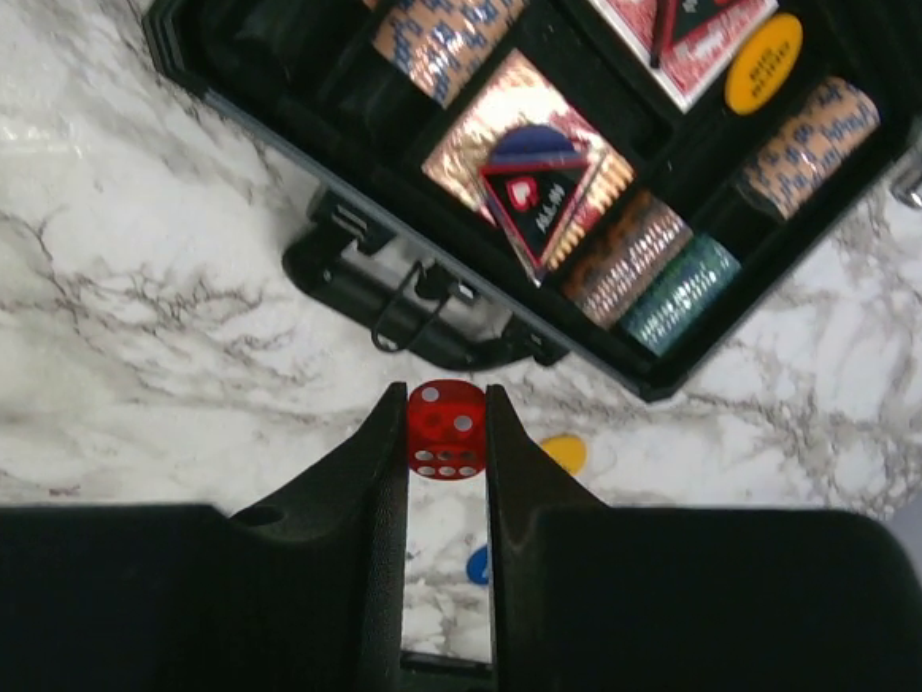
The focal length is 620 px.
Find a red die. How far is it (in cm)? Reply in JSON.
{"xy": [446, 413], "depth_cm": 13.6}
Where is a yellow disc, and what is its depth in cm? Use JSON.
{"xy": [764, 64], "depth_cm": 30.8}
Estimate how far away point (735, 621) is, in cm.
3.0
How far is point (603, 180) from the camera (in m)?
0.307
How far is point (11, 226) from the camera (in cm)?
25.8
